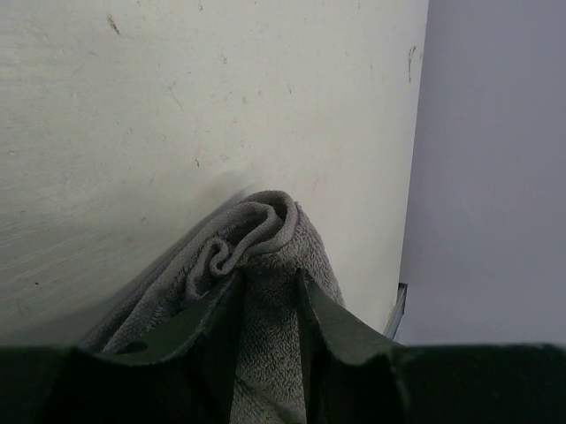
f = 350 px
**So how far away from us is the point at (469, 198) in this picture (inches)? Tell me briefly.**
The depth is 23.8 inches.

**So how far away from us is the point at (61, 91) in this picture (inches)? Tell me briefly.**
The depth is 3.5 inches.

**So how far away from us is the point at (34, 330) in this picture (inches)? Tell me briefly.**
The depth is 3.7 inches.

